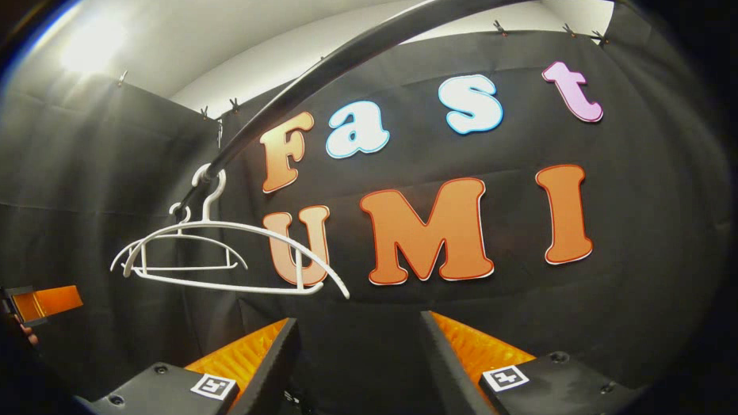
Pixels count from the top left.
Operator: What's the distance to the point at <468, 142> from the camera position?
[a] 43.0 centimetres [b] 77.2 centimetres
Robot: b
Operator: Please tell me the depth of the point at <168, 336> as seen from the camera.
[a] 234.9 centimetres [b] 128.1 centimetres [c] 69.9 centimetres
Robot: c
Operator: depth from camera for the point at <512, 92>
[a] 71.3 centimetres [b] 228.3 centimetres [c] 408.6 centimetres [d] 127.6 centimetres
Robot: a
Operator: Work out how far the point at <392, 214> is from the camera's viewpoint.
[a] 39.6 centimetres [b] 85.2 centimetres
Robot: b
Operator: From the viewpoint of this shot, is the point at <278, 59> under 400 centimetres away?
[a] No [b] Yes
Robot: b
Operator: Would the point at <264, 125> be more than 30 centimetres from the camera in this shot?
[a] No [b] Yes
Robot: a
